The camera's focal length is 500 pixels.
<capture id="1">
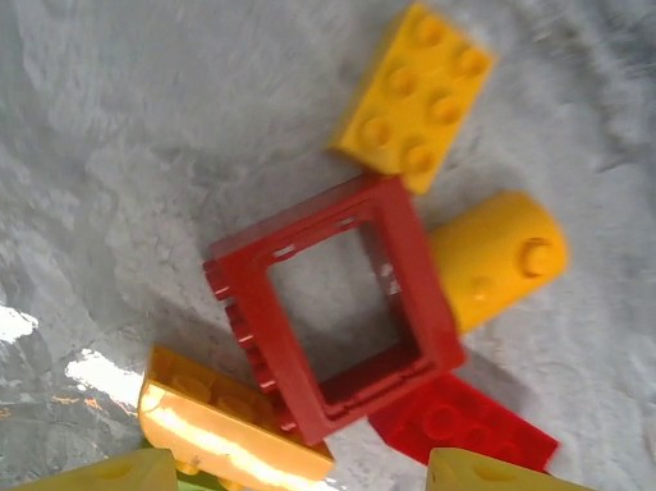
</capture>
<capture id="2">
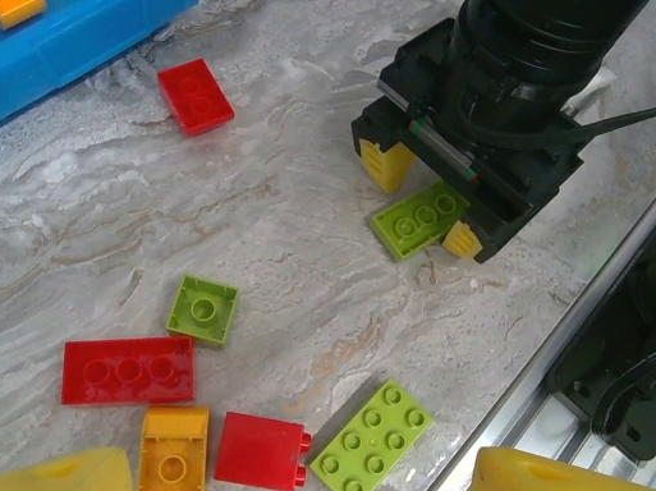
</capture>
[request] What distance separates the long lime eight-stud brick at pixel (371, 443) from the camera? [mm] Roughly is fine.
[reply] approx. 254 millimeters
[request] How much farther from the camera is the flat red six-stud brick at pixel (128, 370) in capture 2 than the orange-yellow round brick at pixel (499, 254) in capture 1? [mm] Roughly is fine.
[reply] 98 millimeters
